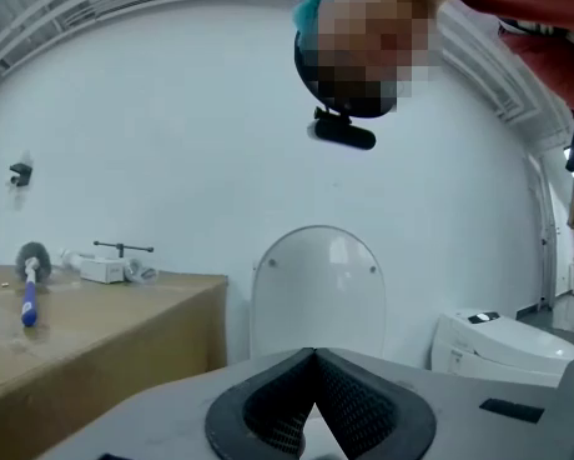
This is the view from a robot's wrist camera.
Prompt: depth of the surface at 151,364
(Unit: centimetres) Format: JSON
Response: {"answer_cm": 15.8}

Prompt: nearer the camera? the surface at 146,226 or the surface at 298,130
Format: JSON
Response: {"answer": "surface at 146,226"}

Prompt: camera to the surface at 343,186 longer than camera to the surface at 283,271? Format: JSON
Response: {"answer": true}

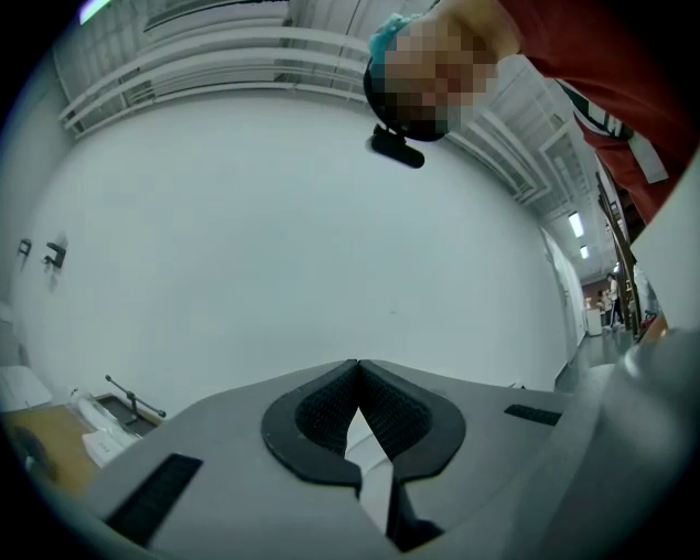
Prompt: depth of the surface at 307,301
(Unit: centimetres) Format: JSON
Response: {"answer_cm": 46.1}

Prompt: nearer the camera? the surface at 331,138 or the surface at 266,357
Format: JSON
Response: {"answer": "surface at 266,357"}

Prompt: camera to the surface at 485,185 longer than camera to the surface at 417,247? Format: JSON
Response: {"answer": true}

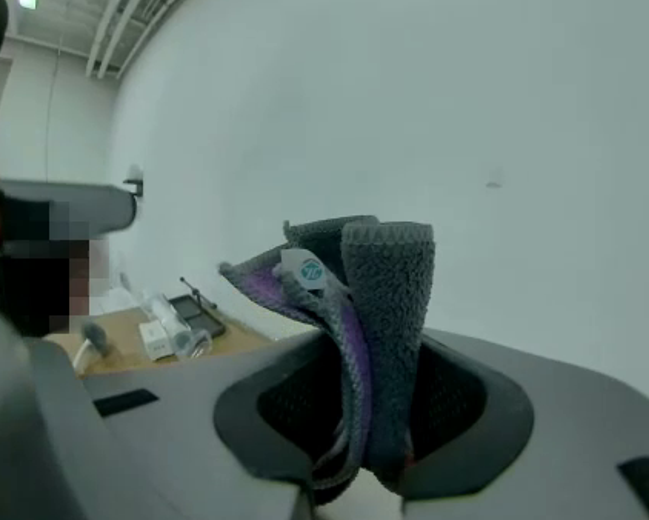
Prompt: depth of the surface at 408,399
(Unit: centimetres) Format: JSON
Response: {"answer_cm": 8.9}

Prompt: nearer the camera? the surface at 249,117 or the surface at 488,14
Format: JSON
Response: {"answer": "surface at 488,14"}

Prompt: camera to the surface at 446,370 longer than camera to the surface at 548,286? Format: JSON
Response: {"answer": false}

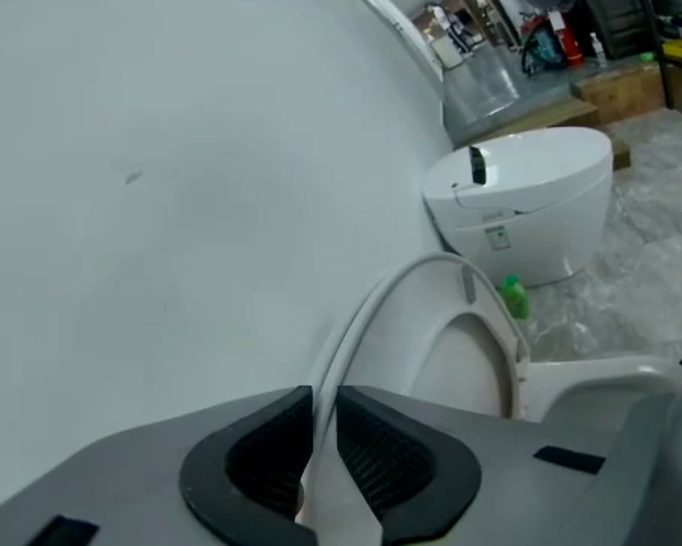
Prompt: depth of the surface at 165,339
(Unit: centimetres) Format: JSON
Response: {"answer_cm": 21.2}

Prompt: nearer the camera? the surface at 233,135 or the surface at 189,173
Format: JSON
Response: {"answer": "surface at 189,173"}

Prompt: camera to the surface at 489,129 longer than camera to the surface at 443,188? Format: JSON
Response: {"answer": true}

